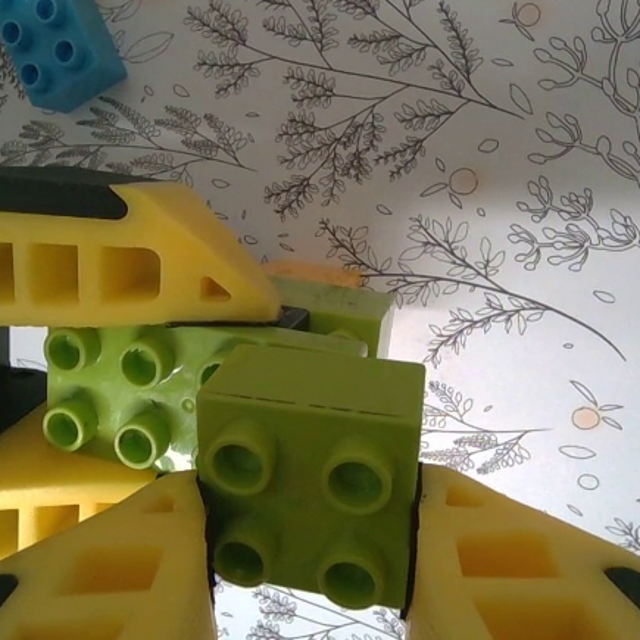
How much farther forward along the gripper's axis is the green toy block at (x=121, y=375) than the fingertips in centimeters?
2 cm
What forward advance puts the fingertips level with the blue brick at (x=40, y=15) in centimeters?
15 cm
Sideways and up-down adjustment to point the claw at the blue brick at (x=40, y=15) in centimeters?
9 cm to the left, 7 cm up
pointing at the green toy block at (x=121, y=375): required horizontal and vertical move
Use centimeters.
3 cm to the left, 1 cm up
